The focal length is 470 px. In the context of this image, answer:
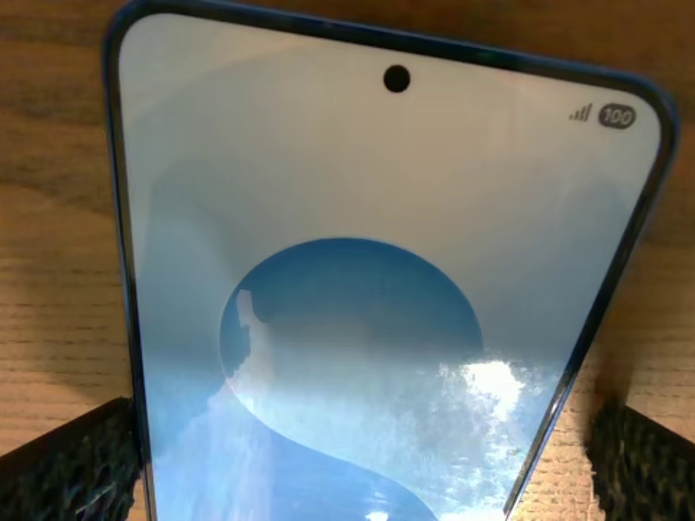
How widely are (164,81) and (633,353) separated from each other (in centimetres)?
9.0

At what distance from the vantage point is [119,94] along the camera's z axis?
0.210ft

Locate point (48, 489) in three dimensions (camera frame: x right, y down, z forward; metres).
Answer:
(-0.044, 0.034, 0.070)

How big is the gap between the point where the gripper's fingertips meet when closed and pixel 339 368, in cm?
2.1

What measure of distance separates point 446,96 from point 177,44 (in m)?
0.04

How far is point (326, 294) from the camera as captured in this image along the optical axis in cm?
7.5

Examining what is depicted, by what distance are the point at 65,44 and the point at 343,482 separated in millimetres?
90

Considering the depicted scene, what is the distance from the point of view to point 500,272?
7.1 centimetres

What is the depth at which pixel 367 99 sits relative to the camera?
0.06 meters

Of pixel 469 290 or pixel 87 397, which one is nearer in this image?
pixel 469 290

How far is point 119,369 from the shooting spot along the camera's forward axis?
9.7 cm

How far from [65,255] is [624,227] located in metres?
0.09

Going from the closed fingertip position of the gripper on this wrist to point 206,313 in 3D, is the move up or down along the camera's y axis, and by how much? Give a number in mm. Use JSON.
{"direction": "up", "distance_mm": 25}

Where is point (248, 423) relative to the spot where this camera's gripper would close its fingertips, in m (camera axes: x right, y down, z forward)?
(-0.023, -0.003, -0.006)

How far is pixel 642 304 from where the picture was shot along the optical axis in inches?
3.16

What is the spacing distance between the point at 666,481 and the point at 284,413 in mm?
64

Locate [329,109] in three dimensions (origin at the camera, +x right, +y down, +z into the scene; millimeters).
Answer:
(-2, -20, 62)

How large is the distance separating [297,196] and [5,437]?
94mm

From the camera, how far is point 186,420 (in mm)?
91

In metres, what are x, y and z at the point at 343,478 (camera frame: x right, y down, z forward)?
(-0.001, 0.044, 0.094)

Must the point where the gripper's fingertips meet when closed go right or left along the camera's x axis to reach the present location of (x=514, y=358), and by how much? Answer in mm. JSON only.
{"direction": "right", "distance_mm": 24}

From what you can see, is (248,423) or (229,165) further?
(248,423)

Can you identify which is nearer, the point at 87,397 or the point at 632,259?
the point at 632,259

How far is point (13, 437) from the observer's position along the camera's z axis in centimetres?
10.8

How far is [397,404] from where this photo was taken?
8.5cm
